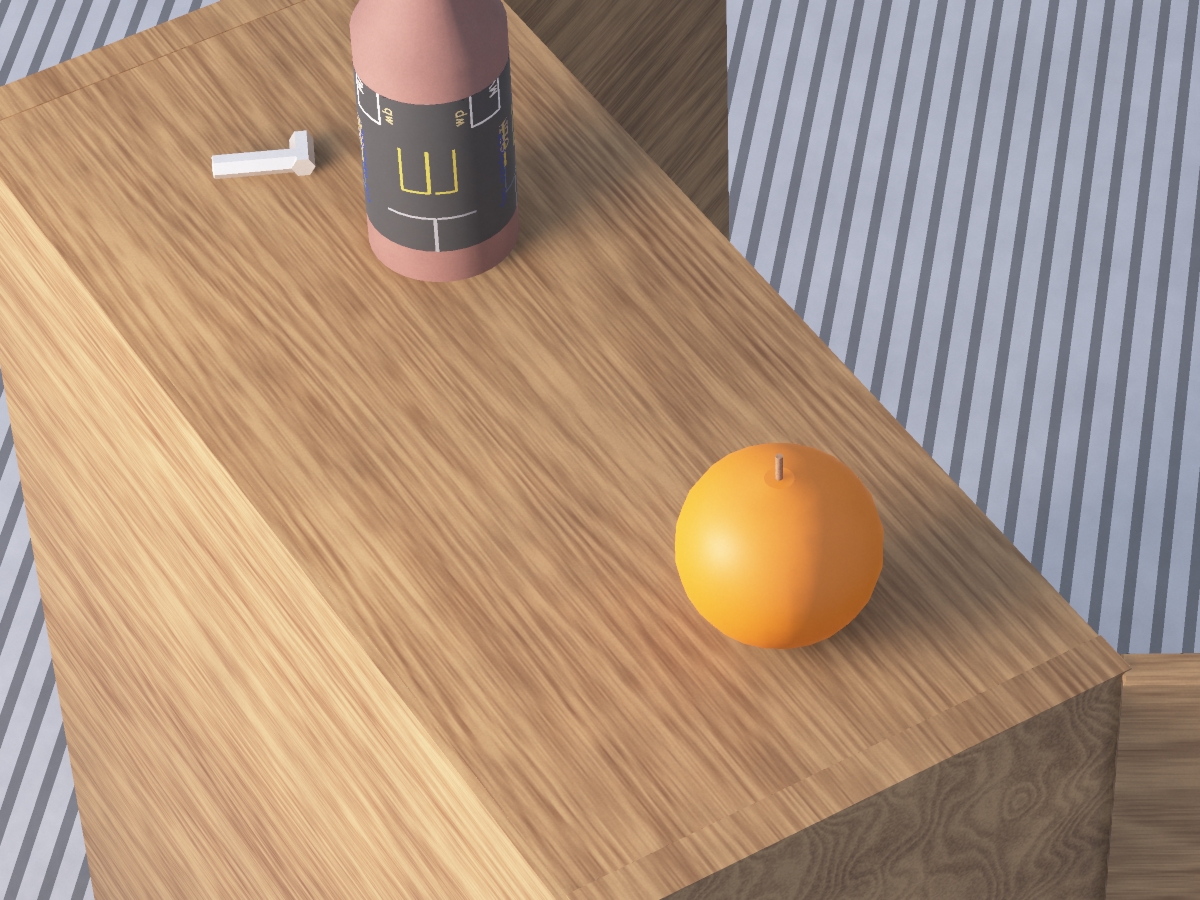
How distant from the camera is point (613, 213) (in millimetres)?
1616

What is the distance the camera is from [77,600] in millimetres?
1797

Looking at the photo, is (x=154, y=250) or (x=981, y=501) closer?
(x=154, y=250)

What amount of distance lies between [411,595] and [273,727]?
0.475ft

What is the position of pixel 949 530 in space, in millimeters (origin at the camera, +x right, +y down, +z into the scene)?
(119, 27, 1497)

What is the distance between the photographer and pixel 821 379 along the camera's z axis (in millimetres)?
1551

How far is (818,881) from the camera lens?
142.9 centimetres

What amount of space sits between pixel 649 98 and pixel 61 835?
2.023ft

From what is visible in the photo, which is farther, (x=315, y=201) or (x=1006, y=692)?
(x=315, y=201)

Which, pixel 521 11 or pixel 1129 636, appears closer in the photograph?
pixel 521 11

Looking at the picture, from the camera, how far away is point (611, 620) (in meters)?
1.47

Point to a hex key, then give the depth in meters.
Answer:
(269, 160), 1.632 meters

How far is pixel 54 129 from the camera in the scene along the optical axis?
165.9cm

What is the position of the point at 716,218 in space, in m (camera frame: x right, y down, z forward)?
(0.056, -0.111, 2.095)

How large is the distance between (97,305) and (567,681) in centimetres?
25.5

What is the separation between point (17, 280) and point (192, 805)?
0.23m

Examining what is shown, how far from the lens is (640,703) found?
4.743ft

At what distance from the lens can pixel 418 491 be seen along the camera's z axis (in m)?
1.52
